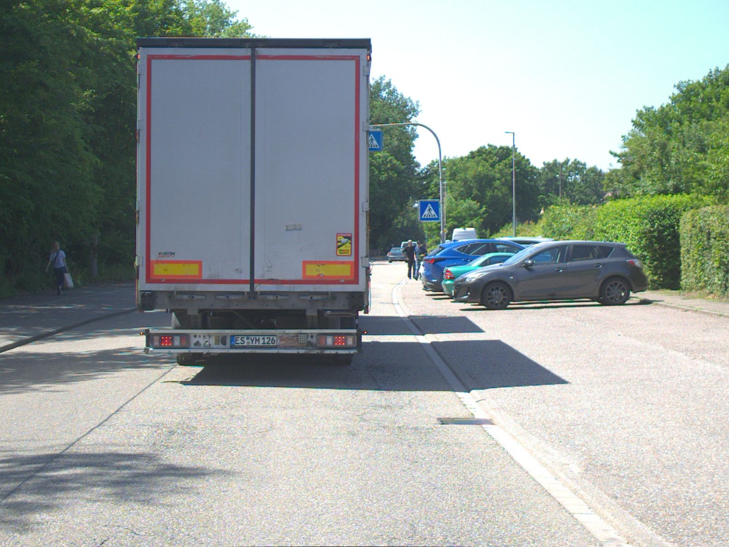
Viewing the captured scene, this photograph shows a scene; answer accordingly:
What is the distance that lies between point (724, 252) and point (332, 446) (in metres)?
25.8

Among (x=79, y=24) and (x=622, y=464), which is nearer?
(x=622, y=464)

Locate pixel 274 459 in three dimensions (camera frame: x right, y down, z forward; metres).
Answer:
(-0.65, 1.33, 11.22)

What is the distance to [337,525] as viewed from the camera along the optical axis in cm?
849

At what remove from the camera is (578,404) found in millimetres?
15143

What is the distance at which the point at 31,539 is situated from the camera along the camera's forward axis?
7.94m

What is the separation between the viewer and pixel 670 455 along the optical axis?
1156 centimetres

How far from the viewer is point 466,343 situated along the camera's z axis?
24241 mm

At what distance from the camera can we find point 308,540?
8.16 m

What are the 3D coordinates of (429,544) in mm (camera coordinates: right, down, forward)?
(336, 1397, 8118)

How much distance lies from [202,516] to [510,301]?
2625cm

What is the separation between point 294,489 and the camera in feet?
32.2

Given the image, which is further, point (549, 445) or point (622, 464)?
point (549, 445)

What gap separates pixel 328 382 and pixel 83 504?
8.81 metres

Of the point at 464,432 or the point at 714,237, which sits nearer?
the point at 464,432

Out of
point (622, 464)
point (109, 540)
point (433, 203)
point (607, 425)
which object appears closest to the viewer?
point (109, 540)

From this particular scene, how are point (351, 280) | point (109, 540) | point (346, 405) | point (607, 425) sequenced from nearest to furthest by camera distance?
point (109, 540), point (607, 425), point (346, 405), point (351, 280)

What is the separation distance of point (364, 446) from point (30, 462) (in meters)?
2.66

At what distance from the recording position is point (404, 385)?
1748cm

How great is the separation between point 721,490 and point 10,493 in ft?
14.3

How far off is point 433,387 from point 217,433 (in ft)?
16.3

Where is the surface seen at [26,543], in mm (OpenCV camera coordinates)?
(-1696, 1346, 7814)

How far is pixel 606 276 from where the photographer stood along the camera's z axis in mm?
34722
